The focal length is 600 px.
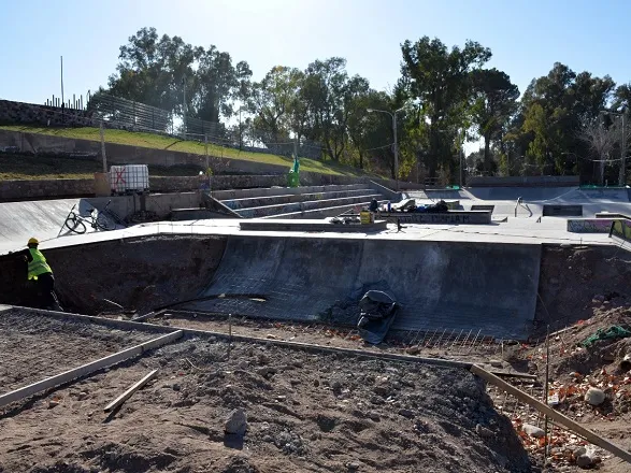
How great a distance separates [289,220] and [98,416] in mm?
11707

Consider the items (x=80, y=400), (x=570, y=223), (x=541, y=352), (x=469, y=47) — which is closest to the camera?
(x=80, y=400)

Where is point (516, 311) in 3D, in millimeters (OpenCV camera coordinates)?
(3861, 1436, 11665)

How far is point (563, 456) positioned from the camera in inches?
259

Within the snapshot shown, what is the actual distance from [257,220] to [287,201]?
9368 millimetres

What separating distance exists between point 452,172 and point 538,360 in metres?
48.9

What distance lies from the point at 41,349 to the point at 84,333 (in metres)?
0.76

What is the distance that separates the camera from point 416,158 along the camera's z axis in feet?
191

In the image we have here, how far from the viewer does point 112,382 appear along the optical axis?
21.6 ft

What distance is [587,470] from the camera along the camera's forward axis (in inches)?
249

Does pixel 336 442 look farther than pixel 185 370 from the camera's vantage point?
No

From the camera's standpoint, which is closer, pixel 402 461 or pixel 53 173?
pixel 402 461

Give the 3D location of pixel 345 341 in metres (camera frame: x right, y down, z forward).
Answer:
(0.54, 1.89, 10.88)

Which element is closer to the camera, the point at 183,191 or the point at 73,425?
the point at 73,425

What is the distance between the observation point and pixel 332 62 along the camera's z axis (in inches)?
2328

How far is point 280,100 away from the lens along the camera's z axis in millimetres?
60883

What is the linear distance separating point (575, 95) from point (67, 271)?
53.5m

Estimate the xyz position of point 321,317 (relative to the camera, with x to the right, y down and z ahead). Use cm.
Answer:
(13, 168, 1248)

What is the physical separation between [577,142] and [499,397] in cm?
5111

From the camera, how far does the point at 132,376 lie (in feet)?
22.0

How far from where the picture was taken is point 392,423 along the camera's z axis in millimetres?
5909

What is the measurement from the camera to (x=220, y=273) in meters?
15.0

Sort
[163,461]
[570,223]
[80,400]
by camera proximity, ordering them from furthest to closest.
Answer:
[570,223] > [80,400] > [163,461]
